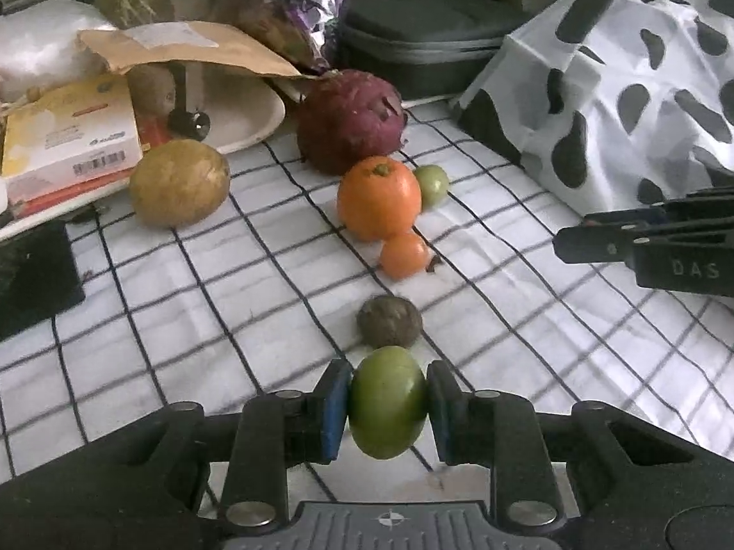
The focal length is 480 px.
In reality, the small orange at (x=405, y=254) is thirty millimetres wide.
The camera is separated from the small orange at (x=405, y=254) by two hundred seventy-six millimetres.
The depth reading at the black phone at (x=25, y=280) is two hundred twenty-five millimetres.
